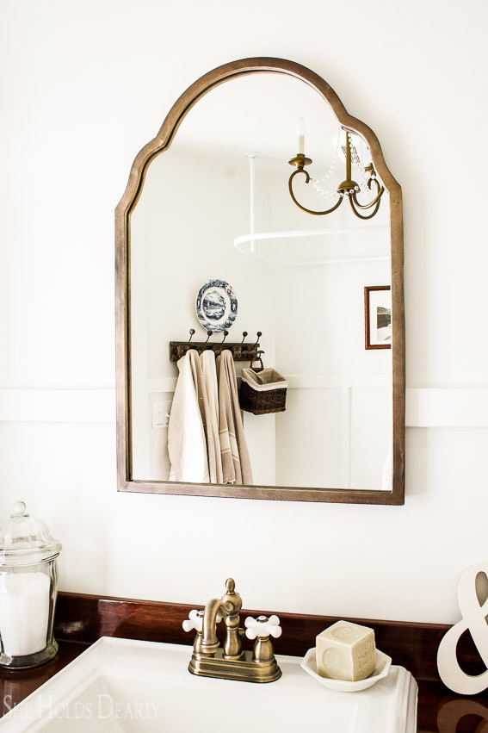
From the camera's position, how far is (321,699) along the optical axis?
1.06m

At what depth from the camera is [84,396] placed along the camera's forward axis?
1.39 m

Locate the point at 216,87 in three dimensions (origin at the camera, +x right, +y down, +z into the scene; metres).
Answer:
(-0.06, -0.58, 1.29)

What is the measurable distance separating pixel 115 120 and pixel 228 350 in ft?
1.92

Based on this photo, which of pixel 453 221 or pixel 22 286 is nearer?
pixel 453 221

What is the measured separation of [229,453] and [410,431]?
370 mm

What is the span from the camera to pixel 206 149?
1.29 m

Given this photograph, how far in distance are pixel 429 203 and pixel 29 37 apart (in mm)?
993

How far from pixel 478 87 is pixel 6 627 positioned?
140cm

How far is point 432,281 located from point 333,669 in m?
0.74

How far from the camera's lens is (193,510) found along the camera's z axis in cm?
133

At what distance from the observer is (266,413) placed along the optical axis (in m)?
1.25

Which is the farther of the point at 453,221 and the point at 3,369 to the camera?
the point at 3,369

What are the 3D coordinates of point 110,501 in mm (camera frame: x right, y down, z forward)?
(-301, 304, 1386)

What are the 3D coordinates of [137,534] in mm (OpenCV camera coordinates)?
(-237, 373, 1366)

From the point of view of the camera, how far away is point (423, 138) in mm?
1205

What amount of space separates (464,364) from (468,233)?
0.25m

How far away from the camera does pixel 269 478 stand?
1.26m

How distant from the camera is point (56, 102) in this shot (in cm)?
141

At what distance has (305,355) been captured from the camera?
1241 mm
